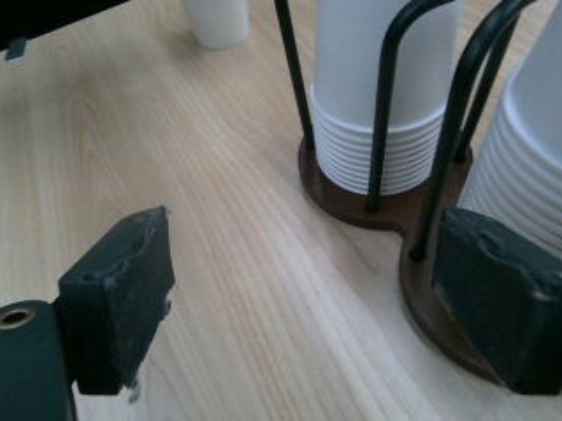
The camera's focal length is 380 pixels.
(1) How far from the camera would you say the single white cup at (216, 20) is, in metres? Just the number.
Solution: 0.36
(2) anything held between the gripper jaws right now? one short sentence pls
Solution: No, nothing is held between the jaws.
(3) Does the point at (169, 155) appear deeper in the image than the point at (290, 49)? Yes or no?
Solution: Yes
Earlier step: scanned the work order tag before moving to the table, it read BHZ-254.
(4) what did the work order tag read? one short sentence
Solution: The work order tag read BHZ-254.
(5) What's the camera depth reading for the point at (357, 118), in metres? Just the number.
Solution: 0.18
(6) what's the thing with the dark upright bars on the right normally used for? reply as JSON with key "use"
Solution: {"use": "holding stacks of disposable cups"}
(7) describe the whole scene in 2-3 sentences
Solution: A light wood-grain tabletop has a holder with a dark brown base and dark bars on the right, keeping stacks of white cups upright. Another white cup sits further back near the top of the view. Two dark, worn gripper jaws show at the left and right edges.
